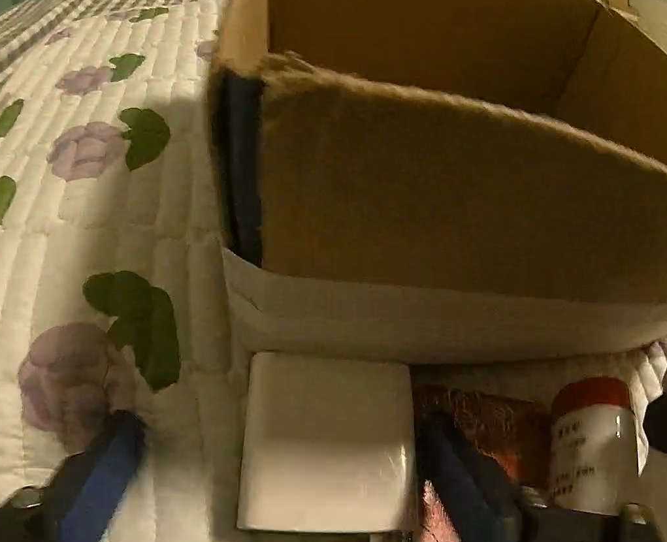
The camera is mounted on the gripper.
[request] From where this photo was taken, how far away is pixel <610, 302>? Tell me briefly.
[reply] Roughly 91 millimetres.
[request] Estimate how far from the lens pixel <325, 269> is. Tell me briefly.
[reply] 74 millimetres or so.
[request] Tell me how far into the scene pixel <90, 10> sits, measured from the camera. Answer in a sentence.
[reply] The depth is 298 millimetres.
